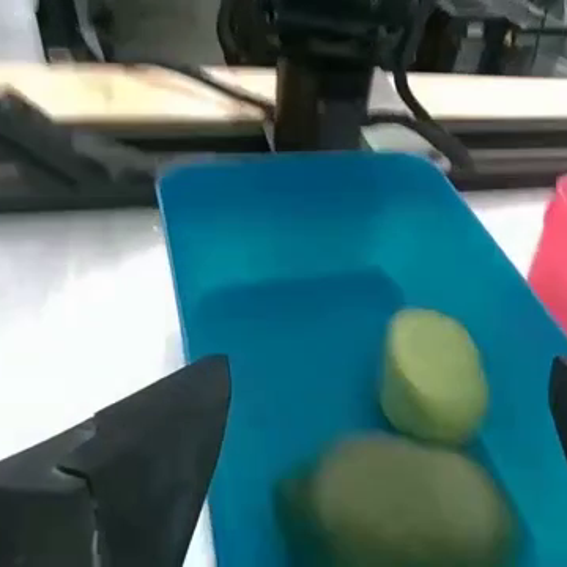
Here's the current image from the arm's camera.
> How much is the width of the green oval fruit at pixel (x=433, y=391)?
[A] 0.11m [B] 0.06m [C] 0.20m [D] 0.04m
D
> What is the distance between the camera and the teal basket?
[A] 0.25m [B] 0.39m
A
